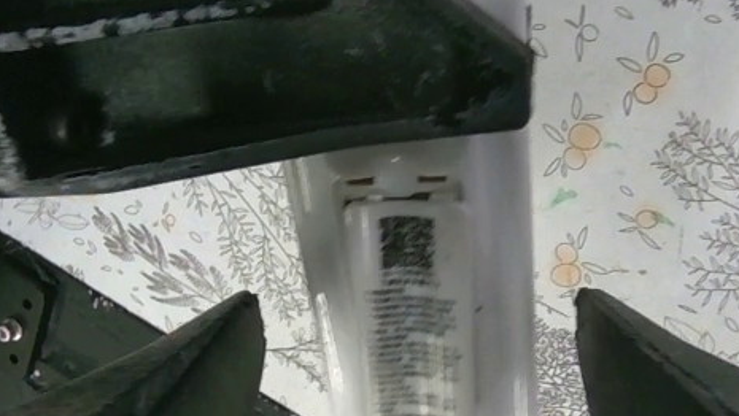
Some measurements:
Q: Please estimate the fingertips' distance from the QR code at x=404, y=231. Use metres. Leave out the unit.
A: 0.027
